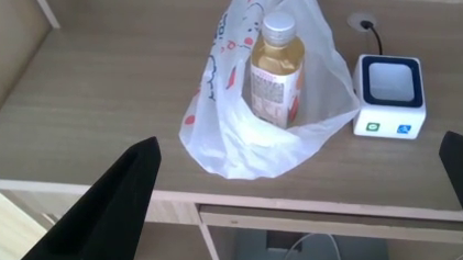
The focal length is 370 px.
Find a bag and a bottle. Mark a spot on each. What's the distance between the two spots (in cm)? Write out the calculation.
Bag: at (241, 148), depth ≈ 44.1 cm
Bottle: at (278, 49), depth ≈ 42.6 cm
Difference in the image plane ≈ 12.4 cm
Depth difference = 44.1 − 42.6 = 1.5 cm
Total distance = √(difference in the image plane² + depth difference²) = √(12.4² + 1.5²) = 12.5 cm
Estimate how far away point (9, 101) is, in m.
0.581
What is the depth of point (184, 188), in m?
0.493
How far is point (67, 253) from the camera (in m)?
0.081
